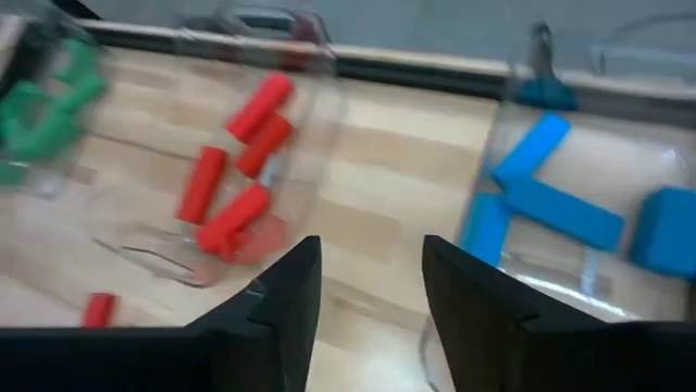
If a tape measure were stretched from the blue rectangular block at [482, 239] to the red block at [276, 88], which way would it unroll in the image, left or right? left
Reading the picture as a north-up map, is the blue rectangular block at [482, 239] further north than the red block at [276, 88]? no
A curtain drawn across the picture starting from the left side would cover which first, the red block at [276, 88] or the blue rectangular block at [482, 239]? the red block
